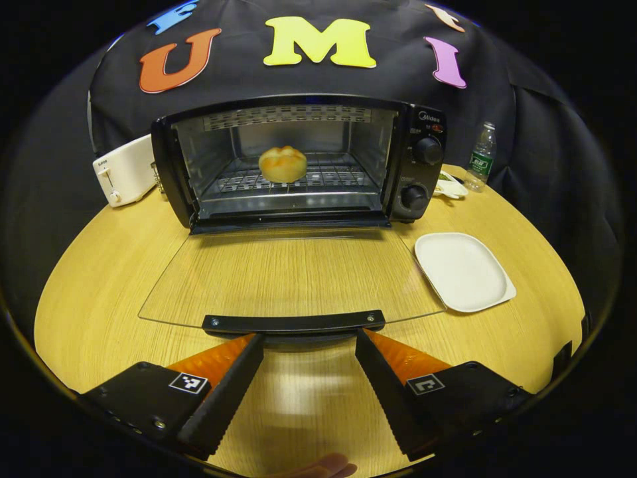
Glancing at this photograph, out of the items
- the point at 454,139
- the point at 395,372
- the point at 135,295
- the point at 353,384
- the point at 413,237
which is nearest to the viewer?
the point at 395,372

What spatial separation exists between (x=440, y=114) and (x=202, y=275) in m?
0.339

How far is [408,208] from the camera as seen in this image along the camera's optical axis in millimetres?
249

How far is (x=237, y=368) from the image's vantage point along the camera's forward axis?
8.8cm

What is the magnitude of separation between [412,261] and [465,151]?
70.5 centimetres

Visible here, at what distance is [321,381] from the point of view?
0.131 m

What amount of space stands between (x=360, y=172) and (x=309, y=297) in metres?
0.222

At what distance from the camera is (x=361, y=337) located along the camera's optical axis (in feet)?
0.430

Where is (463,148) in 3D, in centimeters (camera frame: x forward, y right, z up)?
(58.8, 54.5, 38.8)

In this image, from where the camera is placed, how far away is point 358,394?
0.120m

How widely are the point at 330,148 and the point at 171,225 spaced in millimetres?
337

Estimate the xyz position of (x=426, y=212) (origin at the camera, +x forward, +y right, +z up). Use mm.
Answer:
(323, 182, 52)

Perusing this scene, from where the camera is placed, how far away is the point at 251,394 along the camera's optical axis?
11.7 cm

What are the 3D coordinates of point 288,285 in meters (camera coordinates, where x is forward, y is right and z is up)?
(0.209, -0.031, -0.053)

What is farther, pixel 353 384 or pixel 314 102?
pixel 314 102

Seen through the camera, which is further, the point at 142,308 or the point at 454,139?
the point at 454,139

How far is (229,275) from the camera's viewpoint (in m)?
0.217

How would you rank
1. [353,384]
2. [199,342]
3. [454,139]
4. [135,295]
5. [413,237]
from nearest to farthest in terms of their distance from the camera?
[353,384]
[199,342]
[135,295]
[413,237]
[454,139]

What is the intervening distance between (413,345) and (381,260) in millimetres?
116

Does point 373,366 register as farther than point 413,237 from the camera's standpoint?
No

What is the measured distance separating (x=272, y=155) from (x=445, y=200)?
0.332 metres

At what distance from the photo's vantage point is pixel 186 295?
7.50 inches

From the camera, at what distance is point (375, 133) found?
23.7cm
